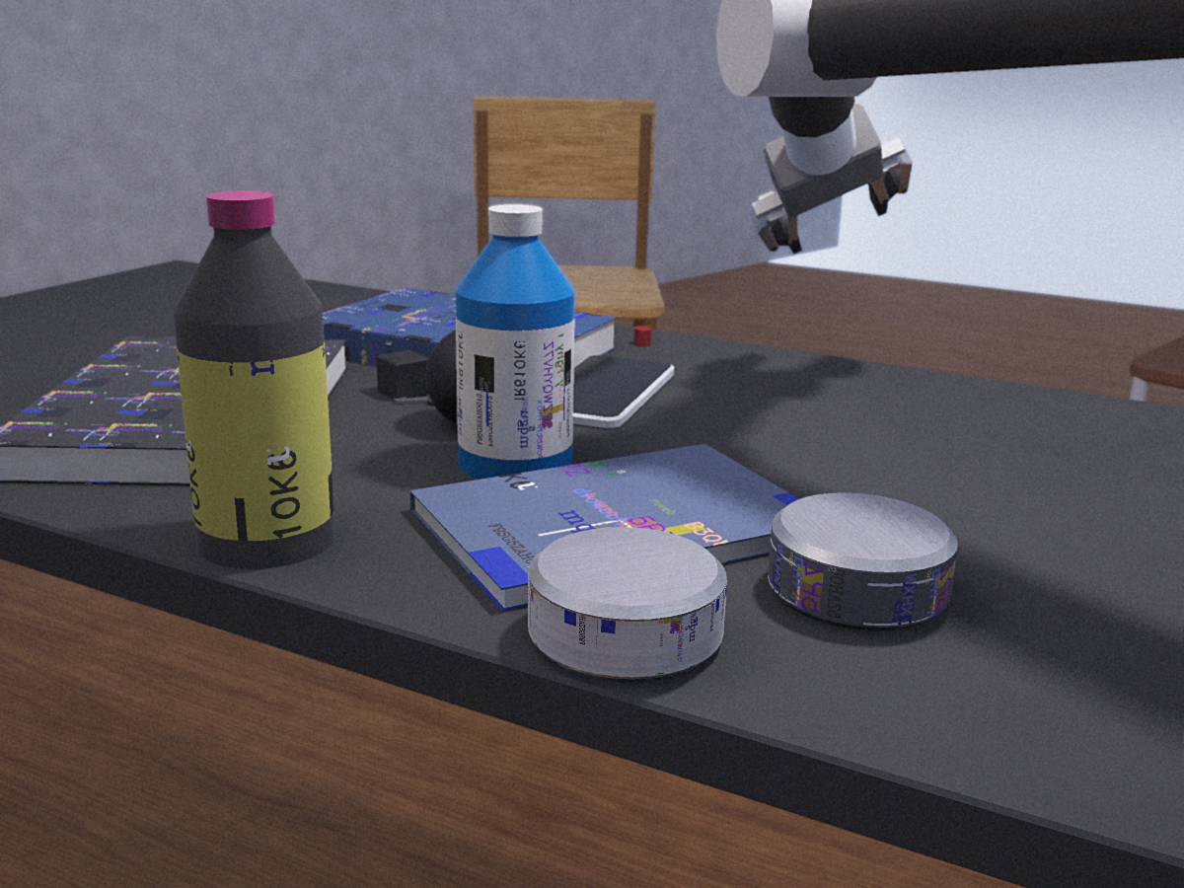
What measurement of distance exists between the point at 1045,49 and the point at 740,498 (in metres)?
0.263

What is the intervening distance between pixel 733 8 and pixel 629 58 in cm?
394.9

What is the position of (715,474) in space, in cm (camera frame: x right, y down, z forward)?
(7.0, 1.7, 66.9)

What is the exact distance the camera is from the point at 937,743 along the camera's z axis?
0.443 meters

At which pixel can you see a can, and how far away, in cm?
(627, 604), 46.8 cm

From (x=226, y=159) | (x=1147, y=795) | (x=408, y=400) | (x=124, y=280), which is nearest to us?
(x=1147, y=795)

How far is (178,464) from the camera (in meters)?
0.664

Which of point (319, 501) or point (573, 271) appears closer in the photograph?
point (319, 501)

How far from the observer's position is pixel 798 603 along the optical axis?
533mm

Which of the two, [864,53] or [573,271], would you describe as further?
[573,271]

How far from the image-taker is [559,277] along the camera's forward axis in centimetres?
66.4

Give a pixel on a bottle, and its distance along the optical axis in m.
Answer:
(514, 352), 0.653 m

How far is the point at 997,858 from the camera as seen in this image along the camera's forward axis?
0.413 metres

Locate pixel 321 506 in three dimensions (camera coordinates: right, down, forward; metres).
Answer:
(-0.134, 0.031, 0.581)

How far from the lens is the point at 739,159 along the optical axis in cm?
503.9

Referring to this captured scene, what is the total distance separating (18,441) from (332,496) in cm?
20.6

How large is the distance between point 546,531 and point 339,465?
0.173 metres

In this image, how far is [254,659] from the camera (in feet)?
6.481

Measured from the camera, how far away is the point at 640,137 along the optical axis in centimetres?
273.2
